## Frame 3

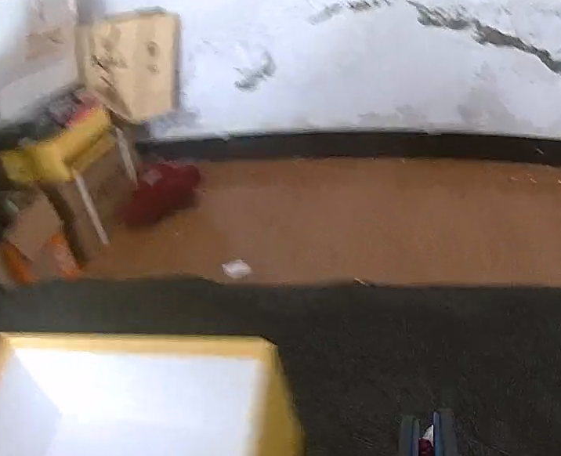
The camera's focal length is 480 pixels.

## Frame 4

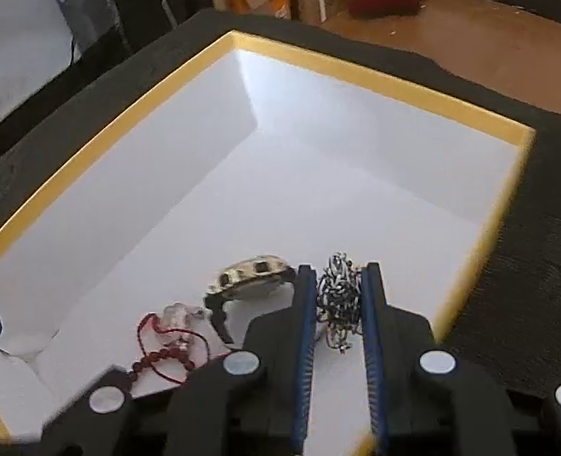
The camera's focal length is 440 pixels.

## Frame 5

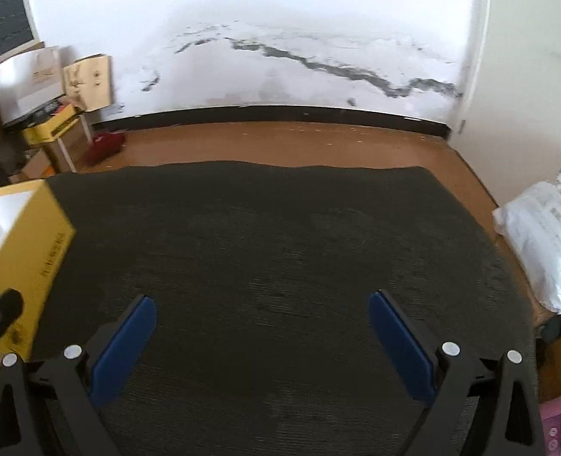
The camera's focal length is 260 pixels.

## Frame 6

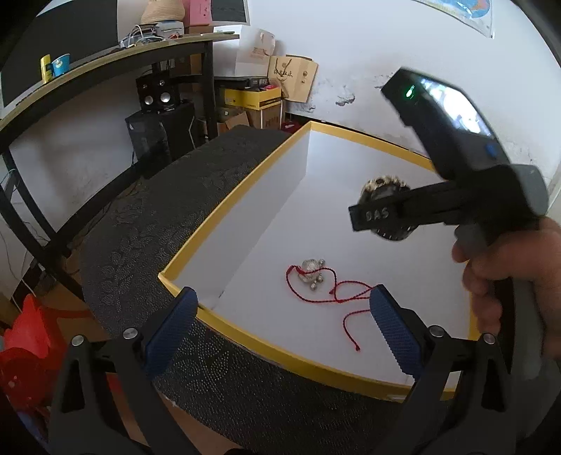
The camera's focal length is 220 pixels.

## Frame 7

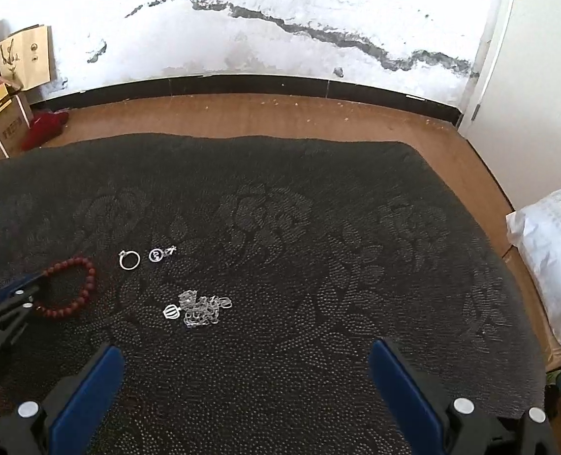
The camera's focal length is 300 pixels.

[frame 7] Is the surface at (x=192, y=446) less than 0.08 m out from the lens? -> no
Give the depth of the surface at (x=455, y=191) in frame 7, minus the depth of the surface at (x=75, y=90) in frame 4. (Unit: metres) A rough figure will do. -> -0.2
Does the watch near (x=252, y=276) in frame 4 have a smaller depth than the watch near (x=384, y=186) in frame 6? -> no
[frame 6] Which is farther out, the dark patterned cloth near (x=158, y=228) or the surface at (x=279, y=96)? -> surface at (x=279, y=96)
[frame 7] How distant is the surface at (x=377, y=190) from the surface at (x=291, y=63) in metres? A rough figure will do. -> 1.2
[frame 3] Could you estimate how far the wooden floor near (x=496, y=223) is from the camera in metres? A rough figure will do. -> 1.2
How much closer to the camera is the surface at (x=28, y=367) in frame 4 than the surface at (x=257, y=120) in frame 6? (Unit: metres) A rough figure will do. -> 0.9
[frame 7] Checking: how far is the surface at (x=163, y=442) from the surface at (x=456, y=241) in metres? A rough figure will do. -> 0.3
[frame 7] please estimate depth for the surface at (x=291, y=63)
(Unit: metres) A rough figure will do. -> 1.3
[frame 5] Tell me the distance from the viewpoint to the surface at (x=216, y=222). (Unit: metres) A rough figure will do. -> 0.3
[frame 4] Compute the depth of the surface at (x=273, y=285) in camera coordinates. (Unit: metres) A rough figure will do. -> 0.3
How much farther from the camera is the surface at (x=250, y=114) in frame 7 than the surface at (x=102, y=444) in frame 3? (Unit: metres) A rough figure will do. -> 0.9
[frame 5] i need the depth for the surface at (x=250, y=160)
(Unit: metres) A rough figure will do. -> 1.2
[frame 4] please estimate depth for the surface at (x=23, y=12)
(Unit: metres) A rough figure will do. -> 1.0
